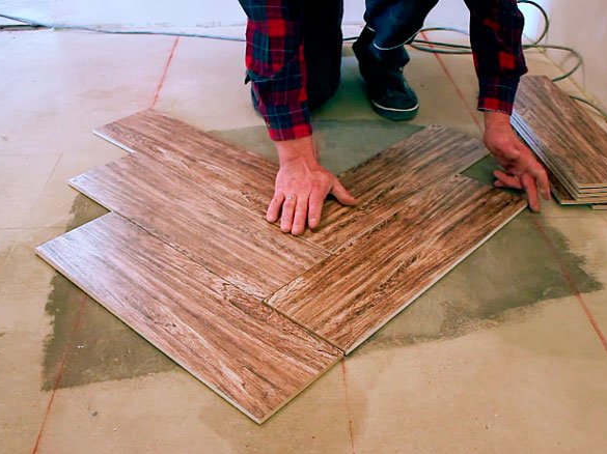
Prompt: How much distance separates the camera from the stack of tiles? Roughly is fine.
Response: 1.2 m.

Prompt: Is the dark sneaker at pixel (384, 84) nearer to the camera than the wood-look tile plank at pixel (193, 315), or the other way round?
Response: The wood-look tile plank.

